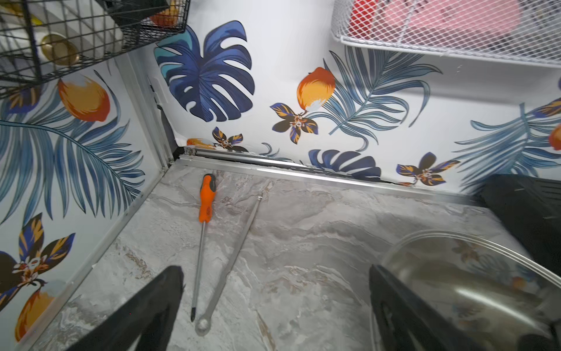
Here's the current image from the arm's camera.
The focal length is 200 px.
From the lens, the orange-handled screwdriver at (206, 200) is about 398 mm away.
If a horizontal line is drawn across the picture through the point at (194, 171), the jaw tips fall below it.
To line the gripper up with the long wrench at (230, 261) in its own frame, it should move 77 mm left and 196 mm down.
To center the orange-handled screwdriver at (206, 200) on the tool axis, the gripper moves 142 mm left and 149 mm down.
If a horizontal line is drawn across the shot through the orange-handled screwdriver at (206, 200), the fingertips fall below it.
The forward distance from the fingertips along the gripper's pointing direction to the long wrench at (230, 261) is 164 mm.
